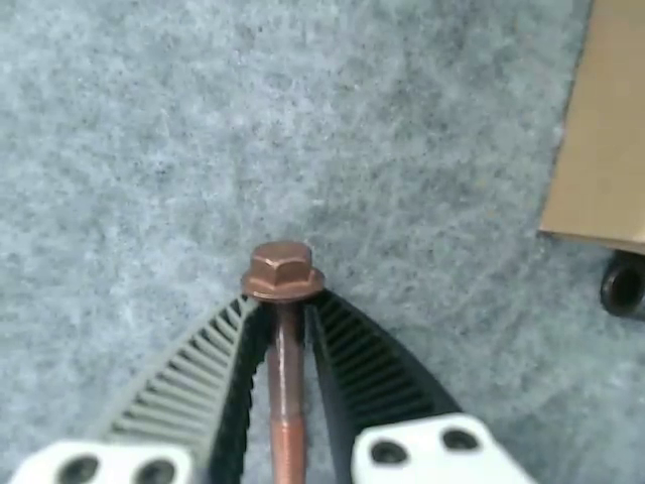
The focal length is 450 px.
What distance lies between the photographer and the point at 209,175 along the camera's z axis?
123 millimetres

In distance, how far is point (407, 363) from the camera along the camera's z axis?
9.4cm

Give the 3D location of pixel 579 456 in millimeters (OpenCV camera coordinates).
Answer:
(76, 62, 133)

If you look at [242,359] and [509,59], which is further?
[509,59]

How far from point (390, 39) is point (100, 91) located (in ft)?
0.259

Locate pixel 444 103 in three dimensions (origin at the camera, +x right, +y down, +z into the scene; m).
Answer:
(0.034, -0.039, 0.126)

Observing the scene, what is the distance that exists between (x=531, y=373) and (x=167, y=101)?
126 mm

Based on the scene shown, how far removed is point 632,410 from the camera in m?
0.133

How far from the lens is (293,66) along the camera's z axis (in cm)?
12.3

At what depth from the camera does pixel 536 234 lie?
12.9 cm

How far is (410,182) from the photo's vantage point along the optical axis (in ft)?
0.414

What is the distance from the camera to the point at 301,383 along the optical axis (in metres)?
0.119

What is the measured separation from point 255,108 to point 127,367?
0.079m

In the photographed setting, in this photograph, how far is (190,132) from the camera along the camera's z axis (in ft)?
0.403

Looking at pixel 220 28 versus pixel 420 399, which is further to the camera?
pixel 220 28

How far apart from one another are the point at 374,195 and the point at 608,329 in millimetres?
78

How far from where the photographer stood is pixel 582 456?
133 millimetres

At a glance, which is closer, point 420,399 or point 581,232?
point 420,399

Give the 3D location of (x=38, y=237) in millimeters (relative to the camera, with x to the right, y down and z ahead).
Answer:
(-75, -2, 122)

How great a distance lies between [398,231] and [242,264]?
4.4 cm

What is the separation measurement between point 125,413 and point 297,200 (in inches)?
2.63
